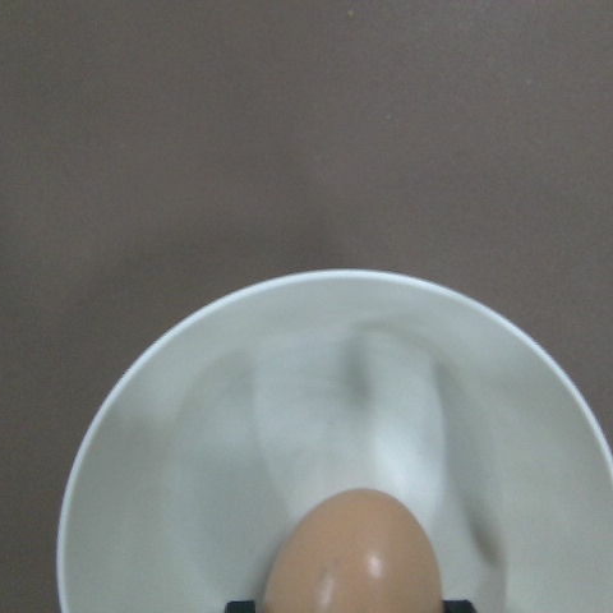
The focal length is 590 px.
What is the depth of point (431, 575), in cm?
15.0
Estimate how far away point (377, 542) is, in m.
0.148
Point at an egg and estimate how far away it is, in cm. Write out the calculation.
Location: (359, 556)
Endpoints: (280, 551), (433, 551)
Apparent size = 433 - 280 = 153 px
Actual size ≈ 4.0 cm
Distance = focal length * actual size / apparent size = 590 * 4.0 / 153 = 15.4 cm
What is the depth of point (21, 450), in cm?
16.7
